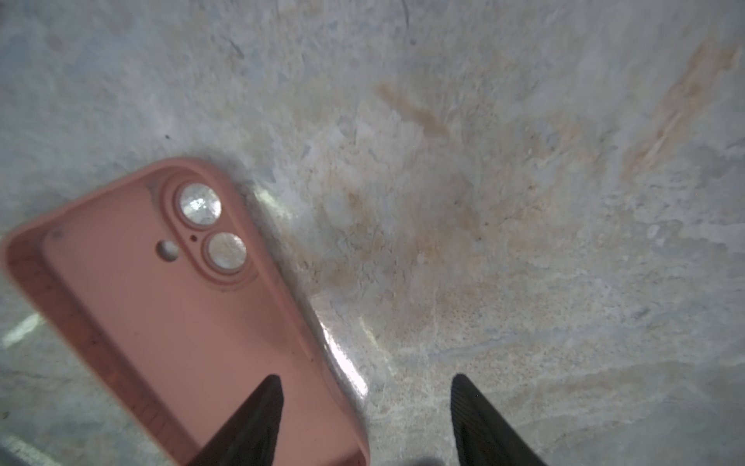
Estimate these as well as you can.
1. fingers -> the phone case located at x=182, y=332: lateral, vertical, depth in centimeters?
left by 7.2; up by 1.0; forward by 1.7
